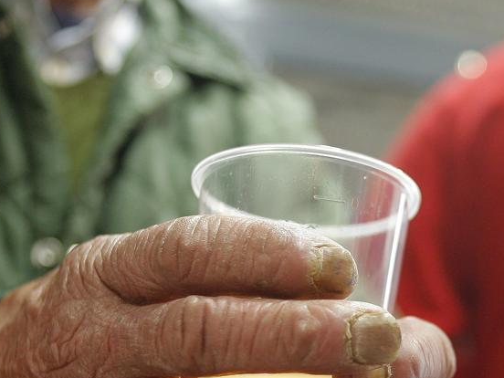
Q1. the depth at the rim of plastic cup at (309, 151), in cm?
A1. 37.1 centimetres

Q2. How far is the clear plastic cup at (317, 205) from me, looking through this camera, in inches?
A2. 15.2 inches

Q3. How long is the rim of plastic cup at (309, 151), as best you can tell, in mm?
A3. 70 millimetres

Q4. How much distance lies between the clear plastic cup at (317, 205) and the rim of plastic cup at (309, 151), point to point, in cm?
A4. 2.3 centimetres

